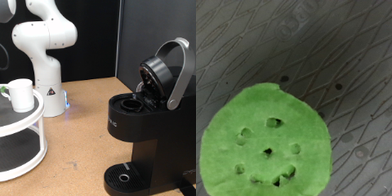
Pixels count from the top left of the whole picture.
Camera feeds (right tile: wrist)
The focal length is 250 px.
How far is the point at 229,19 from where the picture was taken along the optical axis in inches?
5.50

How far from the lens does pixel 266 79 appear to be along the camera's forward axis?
0.140 meters

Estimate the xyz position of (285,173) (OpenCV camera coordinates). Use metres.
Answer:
(-0.004, 0.032, 0.105)

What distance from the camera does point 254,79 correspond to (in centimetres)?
14.0

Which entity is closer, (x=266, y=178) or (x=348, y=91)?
(x=266, y=178)

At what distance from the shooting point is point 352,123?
14.2 centimetres

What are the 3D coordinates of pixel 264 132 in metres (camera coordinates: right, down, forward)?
(-0.012, 0.015, 0.105)

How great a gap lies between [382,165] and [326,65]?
64 mm

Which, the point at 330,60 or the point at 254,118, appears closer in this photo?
the point at 254,118

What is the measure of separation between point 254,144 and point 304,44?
0.216 ft

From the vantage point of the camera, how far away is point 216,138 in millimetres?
101

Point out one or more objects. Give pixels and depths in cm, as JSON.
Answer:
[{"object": "dark patterned mat", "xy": [347, 57], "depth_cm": 14.2}]

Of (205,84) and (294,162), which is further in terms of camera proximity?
(205,84)

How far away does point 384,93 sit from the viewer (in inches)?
5.61

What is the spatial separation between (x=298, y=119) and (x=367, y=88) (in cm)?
5.8

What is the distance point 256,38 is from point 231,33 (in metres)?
0.014

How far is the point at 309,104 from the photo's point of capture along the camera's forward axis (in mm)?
141

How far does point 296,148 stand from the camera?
0.104 m
